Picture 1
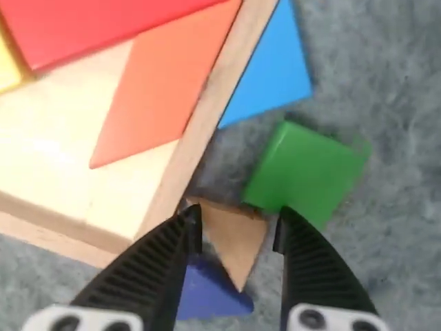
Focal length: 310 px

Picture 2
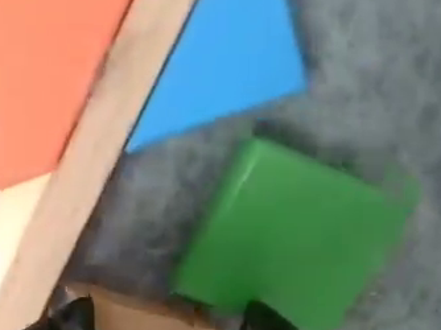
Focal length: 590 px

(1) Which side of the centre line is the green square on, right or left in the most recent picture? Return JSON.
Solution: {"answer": "right"}
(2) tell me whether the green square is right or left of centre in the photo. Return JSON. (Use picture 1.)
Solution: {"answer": "right"}
